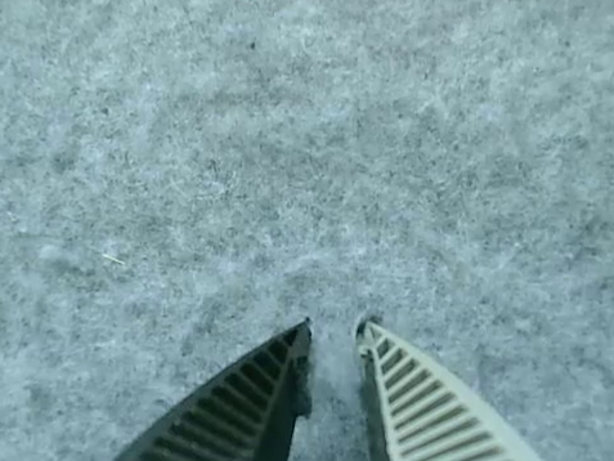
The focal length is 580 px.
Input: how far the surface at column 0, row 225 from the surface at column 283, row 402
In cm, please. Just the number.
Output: 9.7
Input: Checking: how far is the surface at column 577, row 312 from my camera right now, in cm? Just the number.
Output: 12.5
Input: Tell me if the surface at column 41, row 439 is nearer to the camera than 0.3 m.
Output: yes
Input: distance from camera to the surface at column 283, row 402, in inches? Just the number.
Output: 4.3
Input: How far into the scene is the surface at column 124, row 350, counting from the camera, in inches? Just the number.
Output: 5.8
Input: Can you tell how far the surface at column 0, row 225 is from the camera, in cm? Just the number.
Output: 15.9
